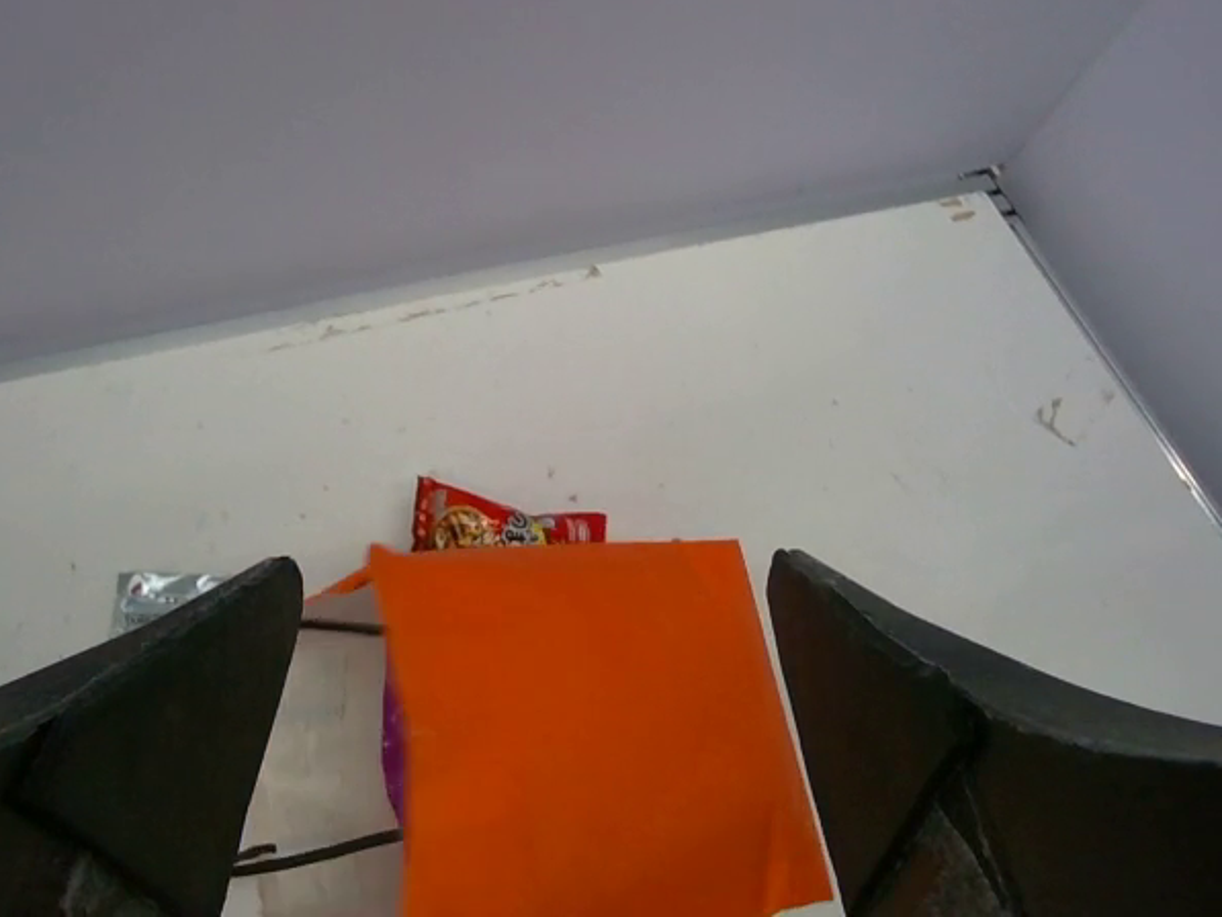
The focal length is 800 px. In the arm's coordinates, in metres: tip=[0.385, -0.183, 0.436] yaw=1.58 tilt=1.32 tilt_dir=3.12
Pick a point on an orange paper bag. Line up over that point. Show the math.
Orange paper bag: at (604, 762)
Spot straight below the gripper: (486, 738)
Error right in the image ≈ 0.061 m
Error up in the image ≈ -0.011 m
Image right, in the arm's axes = (cos(yaw), sin(yaw)) = (cos(1.58), sin(1.58)) = (-0.009, 1.000)
Image up, in the arm's axes = (-sin(yaw), cos(yaw)) = (-1.000, -0.009)
Move = error right × image right + error up × image up = 0.061 × (-0.009, 1.000) + (-0.011) × (-1.000, -0.009) = (0.010, 0.061) m
Goal = tip + move = (0.385, -0.183) + (0.010, 0.061) = (0.395, -0.122) m
Length of the move = √(0.010² + 0.061²) = 0.062 m
Lined up before the move (within 0.02 m)? 0.062 ≥ 0.02, so no
